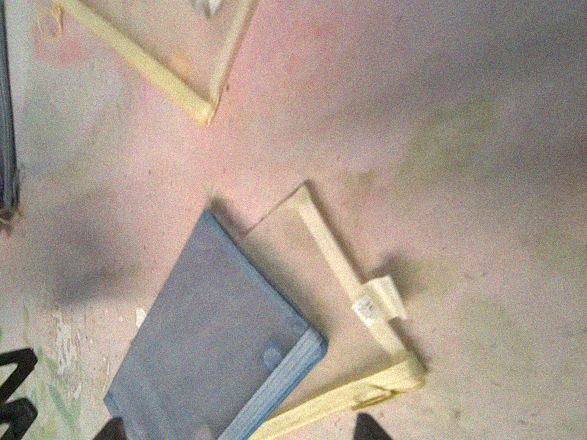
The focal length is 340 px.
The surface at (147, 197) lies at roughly 27.3 cm from the camera.
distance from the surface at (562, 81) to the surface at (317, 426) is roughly 21.0 cm
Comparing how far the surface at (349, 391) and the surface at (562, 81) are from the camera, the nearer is the surface at (562, 81).
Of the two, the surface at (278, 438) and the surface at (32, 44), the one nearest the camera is the surface at (278, 438).
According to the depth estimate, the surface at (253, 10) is 22.0 cm from the camera.
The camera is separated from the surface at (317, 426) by 22.2 cm.
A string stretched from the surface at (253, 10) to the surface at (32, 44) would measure 28.6 cm.
